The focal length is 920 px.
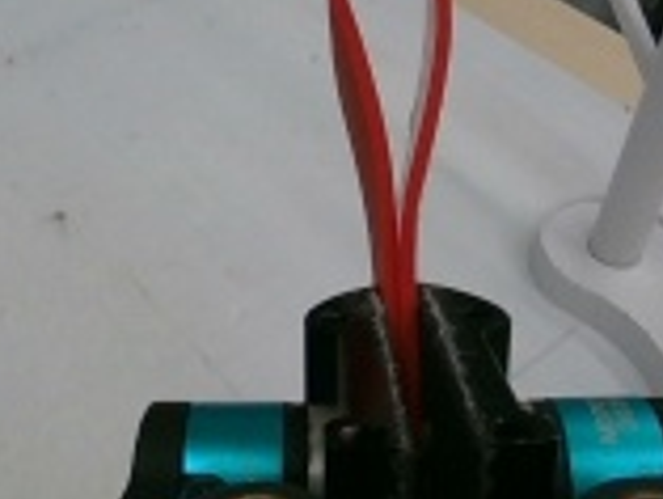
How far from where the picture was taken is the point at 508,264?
13.93 inches

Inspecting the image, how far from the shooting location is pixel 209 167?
1.268 feet

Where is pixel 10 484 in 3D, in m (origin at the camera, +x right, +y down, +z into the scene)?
(-0.099, 0.072, 0.273)

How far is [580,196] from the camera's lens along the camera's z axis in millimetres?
384

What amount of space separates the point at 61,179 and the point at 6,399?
111mm

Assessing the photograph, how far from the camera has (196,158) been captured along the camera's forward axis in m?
0.391

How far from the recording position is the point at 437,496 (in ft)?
0.292

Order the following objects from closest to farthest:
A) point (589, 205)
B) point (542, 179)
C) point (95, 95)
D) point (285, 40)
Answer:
point (589, 205) < point (542, 179) < point (95, 95) < point (285, 40)

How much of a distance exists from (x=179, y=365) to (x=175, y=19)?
0.222m

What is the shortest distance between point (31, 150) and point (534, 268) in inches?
8.35

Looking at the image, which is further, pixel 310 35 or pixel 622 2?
pixel 310 35

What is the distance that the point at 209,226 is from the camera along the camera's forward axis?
1.181 feet

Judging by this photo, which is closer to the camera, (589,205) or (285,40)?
(589,205)

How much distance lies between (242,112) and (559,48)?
16.2cm

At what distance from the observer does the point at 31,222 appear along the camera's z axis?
1.173ft

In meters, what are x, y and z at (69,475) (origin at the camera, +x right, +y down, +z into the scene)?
(-0.081, 0.070, 0.277)

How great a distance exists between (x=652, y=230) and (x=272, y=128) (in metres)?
0.165

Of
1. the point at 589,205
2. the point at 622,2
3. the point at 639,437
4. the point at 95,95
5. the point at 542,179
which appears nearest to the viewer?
the point at 639,437

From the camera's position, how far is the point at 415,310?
113mm

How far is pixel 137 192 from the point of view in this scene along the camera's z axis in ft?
1.223

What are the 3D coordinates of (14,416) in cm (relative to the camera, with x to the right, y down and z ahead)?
(-10.3, 5.4, 29.1)

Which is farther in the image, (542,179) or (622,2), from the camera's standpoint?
(542,179)

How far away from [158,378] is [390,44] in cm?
22.6
